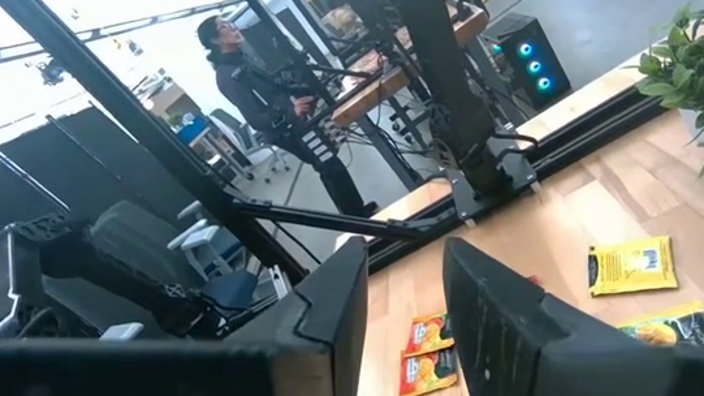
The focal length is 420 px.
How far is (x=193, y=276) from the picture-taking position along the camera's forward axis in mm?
2324

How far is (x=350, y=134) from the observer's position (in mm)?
2172

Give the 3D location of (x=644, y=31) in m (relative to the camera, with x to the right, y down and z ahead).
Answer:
(1.730, -0.980, 2.408)

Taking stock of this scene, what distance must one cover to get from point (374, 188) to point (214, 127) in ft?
9.742

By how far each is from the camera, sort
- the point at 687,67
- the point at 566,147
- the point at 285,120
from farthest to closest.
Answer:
the point at 285,120 → the point at 566,147 → the point at 687,67

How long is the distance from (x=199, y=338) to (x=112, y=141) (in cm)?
273.4

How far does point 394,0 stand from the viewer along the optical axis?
42.8 centimetres

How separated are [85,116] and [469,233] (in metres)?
3.229

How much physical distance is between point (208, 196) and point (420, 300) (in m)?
0.358

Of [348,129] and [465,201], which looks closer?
[465,201]

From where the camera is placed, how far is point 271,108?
2112 mm

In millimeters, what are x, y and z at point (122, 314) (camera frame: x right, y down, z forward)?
(-1085, 552, 2036)

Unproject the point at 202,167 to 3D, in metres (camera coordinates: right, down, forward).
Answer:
(-0.229, -0.047, 0.655)

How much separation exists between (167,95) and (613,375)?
5.460m

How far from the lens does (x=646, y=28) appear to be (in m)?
2.424

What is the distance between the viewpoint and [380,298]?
0.651 meters

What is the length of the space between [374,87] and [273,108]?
0.527 meters

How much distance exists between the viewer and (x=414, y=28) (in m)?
0.461

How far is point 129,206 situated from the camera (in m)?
2.479

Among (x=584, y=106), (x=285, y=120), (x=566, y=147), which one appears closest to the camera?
(x=566, y=147)

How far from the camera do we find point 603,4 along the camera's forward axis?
3.081 meters

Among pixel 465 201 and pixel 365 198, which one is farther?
pixel 365 198

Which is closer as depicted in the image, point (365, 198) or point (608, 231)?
point (608, 231)
